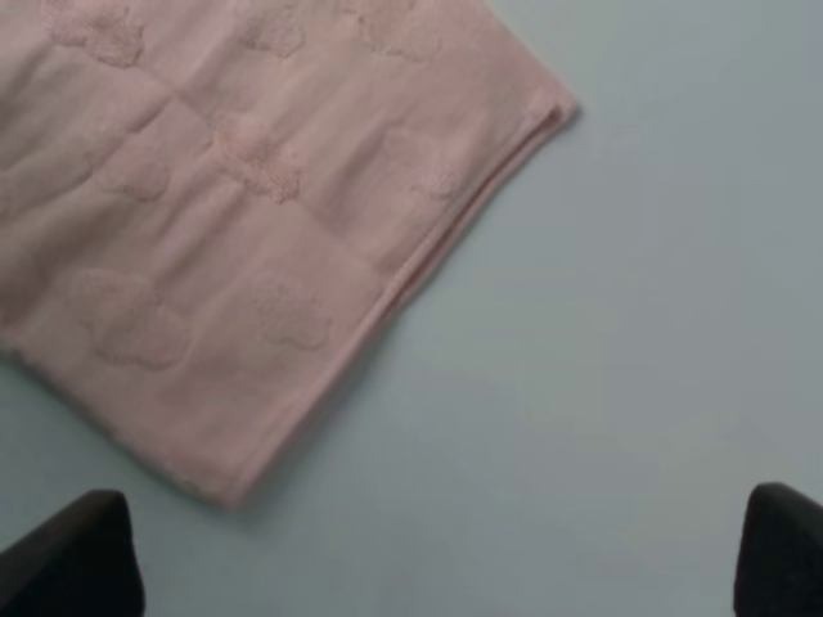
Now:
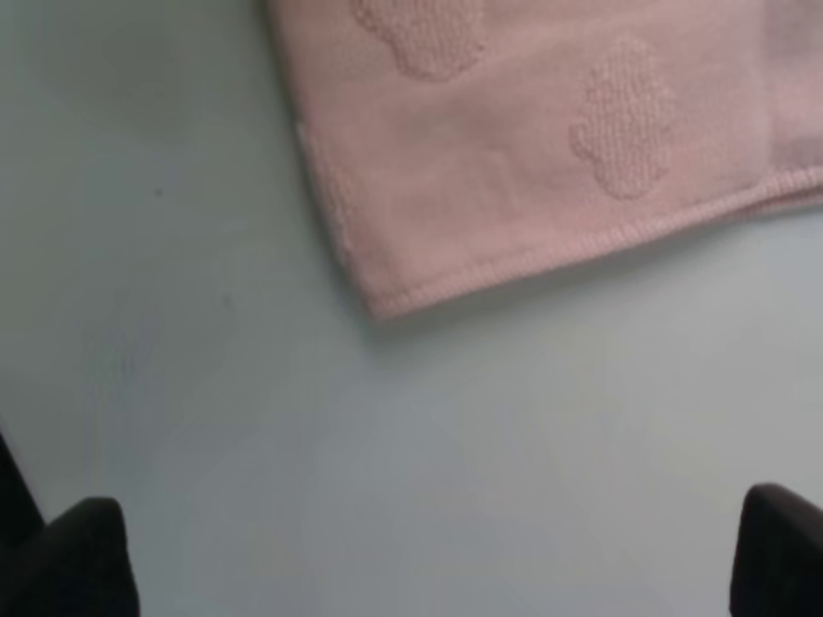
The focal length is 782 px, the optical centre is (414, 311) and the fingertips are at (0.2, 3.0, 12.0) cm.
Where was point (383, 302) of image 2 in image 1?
[228, 494]
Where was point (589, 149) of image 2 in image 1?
[281, 337]
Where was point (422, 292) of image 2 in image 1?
[246, 473]
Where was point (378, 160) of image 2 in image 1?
[171, 422]
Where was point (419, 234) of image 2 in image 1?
[223, 443]
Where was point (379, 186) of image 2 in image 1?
[181, 436]
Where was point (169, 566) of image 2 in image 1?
out of view
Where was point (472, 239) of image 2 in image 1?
[255, 424]
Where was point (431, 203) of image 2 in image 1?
[218, 423]
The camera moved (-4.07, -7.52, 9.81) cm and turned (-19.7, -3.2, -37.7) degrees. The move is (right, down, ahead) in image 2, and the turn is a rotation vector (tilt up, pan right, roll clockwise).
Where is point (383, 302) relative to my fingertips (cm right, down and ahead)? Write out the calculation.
In image 1: (228, 494)
Lens distortion: small
With the camera's turn undone = (228, 494) rotated by (19.7, 3.2, 37.7) degrees = (284, 103)
Parallax in y = 103 - 302 = -199 px
Pixels from centre = 103 - 311 = -208 px
Depth = (focal length × move down - pixels from centre × move ahead) / parallax = (782 × (-7.52) - (-208) × 9.81) / (-199) = (-5880.64 - (-2040.48)) / (-199) = -3840.16 / (-199) = 19.3 cm
Right of the camera = (x - centre x) × depth / focal length = (383 - 414) × 19.3 / 782 = -0.8 cm
Down from the camera = (y - centre y) × depth / focal length = (302 - 311) × 19.3 / 782 = -0.2 cm
Offset = (right, down, depth) - fingertips = (-0.8, -0.2, 19.3) - (0.2, 3.0, 12.0) = (-1.0, -3.2, 7.3) cm
Between the fingers? no
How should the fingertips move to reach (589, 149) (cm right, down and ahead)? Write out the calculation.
In image 1: (281, 337)
Lens distortion: small
With the camera's turn undone = (281, 337) rotated by (19.7, 3.2, 37.7) degrees = (418, 1)
Parallax in x = 418 - 589 = -171 px
Pixels from centre = 418 - 414 = 4 px
Depth = (focal length × move right - pixels from centre × move ahead) / parallax = (782 × (-4.07) - 4 × 9.81) / (-171) = (-3182.74 - 39.24) / (-171) = -3221.98 / (-171) = 18.8 cm
Right of the camera = (x - centre x) × depth / focal length = (589 - 414) × 18.8 / 782 = 4.2 cm
Down from the camera = (y - centre y) × depth / focal length = (149 - 311) × 18.8 / 782 = -3.9 cm
Offset = (right, down, depth) - fingertips = (4.2, -3.9, 18.8) - (0.2, 3.0, 12.0) = (4.0, -6.9, 6.8) cm
Between the fingers? no
